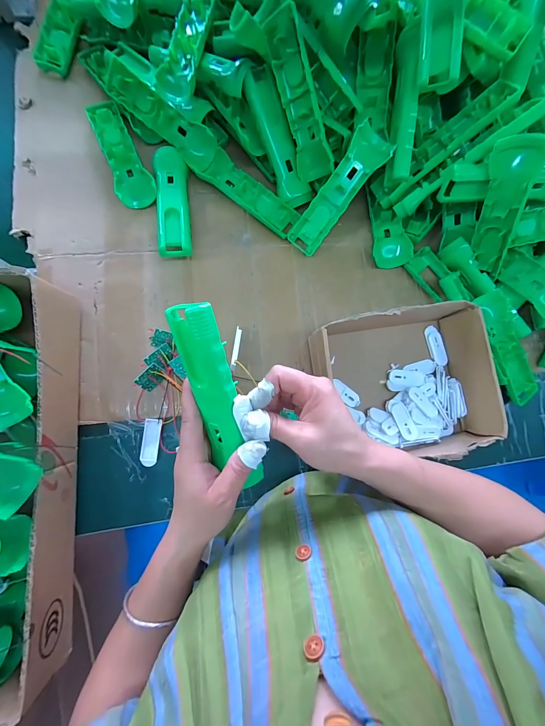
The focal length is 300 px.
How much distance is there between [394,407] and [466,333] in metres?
0.133

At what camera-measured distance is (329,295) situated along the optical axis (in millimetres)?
423

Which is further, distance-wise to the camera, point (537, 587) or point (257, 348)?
point (257, 348)

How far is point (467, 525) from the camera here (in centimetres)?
26.2

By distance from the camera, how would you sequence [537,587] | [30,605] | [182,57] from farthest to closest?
1. [182,57]
2. [30,605]
3. [537,587]

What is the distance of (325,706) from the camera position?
15.3 cm

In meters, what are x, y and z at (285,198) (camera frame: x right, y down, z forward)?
(0.018, -0.235, 0.423)

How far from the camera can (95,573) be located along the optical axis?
681 millimetres

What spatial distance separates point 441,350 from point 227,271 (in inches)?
12.64

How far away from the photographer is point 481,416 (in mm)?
383

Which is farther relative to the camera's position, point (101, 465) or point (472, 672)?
point (101, 465)

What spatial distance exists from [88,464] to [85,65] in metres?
0.568

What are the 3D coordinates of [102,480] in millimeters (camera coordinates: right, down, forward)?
(-214, 147, 373)

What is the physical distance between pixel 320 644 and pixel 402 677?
4.4cm

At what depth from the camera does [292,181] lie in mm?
415

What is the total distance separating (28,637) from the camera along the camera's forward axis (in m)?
0.268

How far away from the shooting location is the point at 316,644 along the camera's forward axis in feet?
0.574

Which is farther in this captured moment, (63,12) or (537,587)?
(63,12)

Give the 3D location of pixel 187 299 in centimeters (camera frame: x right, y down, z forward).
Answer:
(-11.4, -8.6, 39.8)

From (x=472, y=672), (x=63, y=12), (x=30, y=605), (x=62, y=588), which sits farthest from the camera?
(x=63, y=12)

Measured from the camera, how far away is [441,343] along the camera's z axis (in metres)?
0.419

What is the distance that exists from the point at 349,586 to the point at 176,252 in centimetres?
38.7

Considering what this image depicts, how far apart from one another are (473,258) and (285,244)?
25.9 centimetres
